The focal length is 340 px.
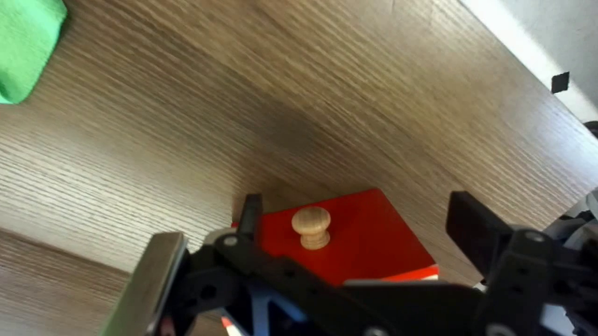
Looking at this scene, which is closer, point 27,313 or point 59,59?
point 59,59

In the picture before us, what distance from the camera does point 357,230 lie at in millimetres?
212

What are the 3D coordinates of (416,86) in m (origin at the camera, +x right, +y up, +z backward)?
(0.077, 0.055, -0.228)

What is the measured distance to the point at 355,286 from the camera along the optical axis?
3.78 inches

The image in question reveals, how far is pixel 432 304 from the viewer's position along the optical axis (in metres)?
0.091

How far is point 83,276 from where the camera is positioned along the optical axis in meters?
0.274

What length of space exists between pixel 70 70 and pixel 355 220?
0.640 feet

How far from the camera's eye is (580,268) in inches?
4.48

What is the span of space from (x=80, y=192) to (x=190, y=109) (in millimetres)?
101

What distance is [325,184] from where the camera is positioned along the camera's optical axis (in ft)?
0.840

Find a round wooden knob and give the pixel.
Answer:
(311, 221)

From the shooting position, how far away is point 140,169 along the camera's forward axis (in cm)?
23.5

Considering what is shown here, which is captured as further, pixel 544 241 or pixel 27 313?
pixel 27 313

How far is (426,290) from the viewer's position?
9.7 cm

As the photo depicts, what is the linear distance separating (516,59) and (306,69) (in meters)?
0.140

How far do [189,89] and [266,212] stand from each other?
0.106 metres

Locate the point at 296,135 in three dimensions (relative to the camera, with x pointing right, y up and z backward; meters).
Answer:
(-0.002, 0.024, -0.235)

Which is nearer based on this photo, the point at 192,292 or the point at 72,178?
the point at 192,292
